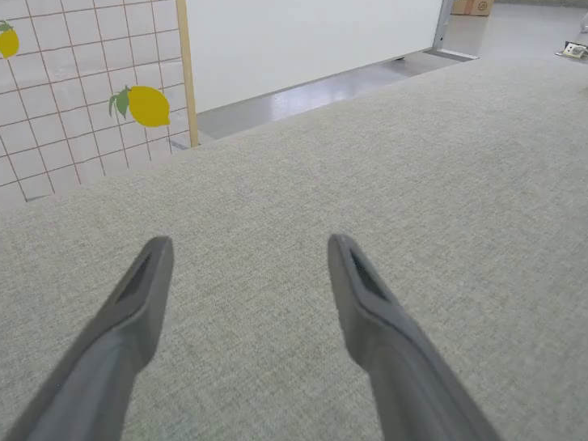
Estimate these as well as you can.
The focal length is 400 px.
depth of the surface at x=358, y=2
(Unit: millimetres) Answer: Approximately 1222 millimetres.
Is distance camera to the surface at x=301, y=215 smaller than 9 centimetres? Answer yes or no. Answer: No.
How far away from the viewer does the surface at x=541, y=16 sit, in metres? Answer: Approximately 2.773 metres.
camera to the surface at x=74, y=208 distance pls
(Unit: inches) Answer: Approximately 8.6 inches.
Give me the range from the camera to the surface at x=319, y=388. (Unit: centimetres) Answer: Approximately 13.5 centimetres.
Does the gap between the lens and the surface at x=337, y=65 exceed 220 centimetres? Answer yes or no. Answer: No.
